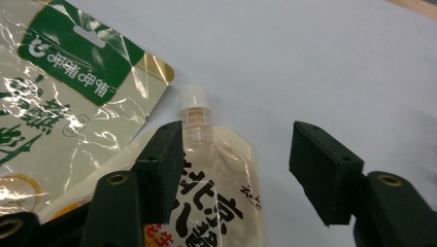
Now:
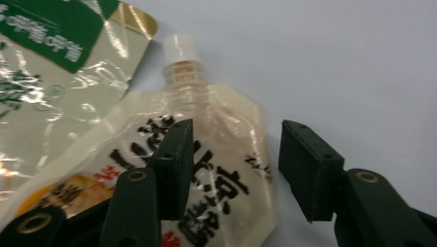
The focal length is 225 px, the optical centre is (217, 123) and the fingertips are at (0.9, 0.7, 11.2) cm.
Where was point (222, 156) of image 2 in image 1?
[222, 185]
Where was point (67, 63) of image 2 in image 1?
[94, 97]
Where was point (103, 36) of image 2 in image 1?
[128, 78]
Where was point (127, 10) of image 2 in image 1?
[150, 60]
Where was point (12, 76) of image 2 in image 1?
[45, 104]
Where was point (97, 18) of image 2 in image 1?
[126, 63]
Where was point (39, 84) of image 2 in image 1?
[68, 113]
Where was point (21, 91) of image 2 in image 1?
[52, 117]
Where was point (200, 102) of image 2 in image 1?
[206, 140]
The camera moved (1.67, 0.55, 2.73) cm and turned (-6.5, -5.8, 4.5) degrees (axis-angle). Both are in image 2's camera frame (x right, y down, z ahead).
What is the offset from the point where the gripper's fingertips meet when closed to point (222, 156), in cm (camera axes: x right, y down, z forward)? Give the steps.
In image 1: (222, 185)
Lens distortion: small
Without the rotation = (222, 185) rotated by (6.5, 5.8, -4.5) degrees = (248, 157)
Parallax in x = 248 − 222 = 26 px
Pixels from centre = 248 − 217 = 31 px
Depth = (focal length × move right − pixels from centre × move ahead) ÷ parallax = (225 × 1.67 − 31 × 2.73) ÷ 26 = (375.75 − 84.63) ÷ 26 = 291.12 ÷ 26 = 11.2 cm
Right of the camera = (x − centre x) × depth ÷ focal length = (222 − 217) × 11.2 ÷ 225 = 0.2 cm
Down from the camera = (y − centre y) × depth ÷ focal length = (156 − 123) × 11.2 ÷ 225 = 1.6 cm
Offset = (right, down, depth) − fingertips = (0.2, 1.6, 11.2) − (0.9, 0.7, 11.2) = (-0.7, 0.9, 0.0) cm
Would closing now pinch that exact spot? yes
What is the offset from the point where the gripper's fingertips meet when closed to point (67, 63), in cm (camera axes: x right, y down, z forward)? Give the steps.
In image 1: (94, 97)
Lens distortion: small
Without the rotation = (94, 97) rotated by (6.5, 5.8, -4.5) degrees = (118, 81)
Parallax in x = 118 − 67 = 51 px
Pixels from centre = 118 − 217 = -99 px
Depth = (focal length × move right − pixels from centre × move ahead) ÷ parallax = (225 × 1.67 − (-99) × 2.73) ÷ 51 = (375.75 − (-270.27)) ÷ 51 = 646.02 ÷ 51 = 12.7 cm
Right of the camera = (x − centre x) × depth ÷ focal length = (67 − 217) × 12.7 ÷ 225 = -8.5 cm
Down from the camera = (y − centre y) × depth ÷ focal length = (63 − 123) × 12.7 ÷ 225 = -3.4 cm
Offset = (right, down, depth) − fingertips = (-8.5, -3.4, 12.7) − (0.9, 0.7, 11.2) = (-9.4, -4.1, 1.5) cm
Would closing now pinch that exact spot? no
